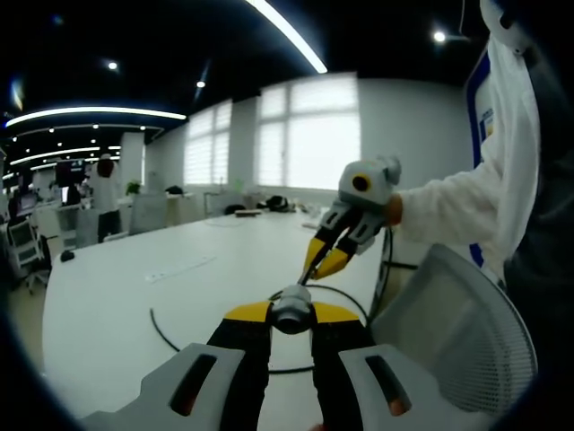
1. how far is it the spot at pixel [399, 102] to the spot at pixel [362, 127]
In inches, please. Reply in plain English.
The distance separating the spot at pixel [399, 102] and the spot at pixel [362, 127] is roughly 26 in.
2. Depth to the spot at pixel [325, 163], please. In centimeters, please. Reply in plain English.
The spot at pixel [325, 163] appears at a camera distance of 250 cm.
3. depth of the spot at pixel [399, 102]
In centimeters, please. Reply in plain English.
The spot at pixel [399, 102] lies at roughly 187 cm from the camera.
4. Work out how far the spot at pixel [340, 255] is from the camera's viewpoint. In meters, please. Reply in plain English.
The z-distance from the camera to the spot at pixel [340, 255] is 0.22 m.
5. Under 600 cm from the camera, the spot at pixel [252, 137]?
Yes
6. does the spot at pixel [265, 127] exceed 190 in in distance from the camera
No
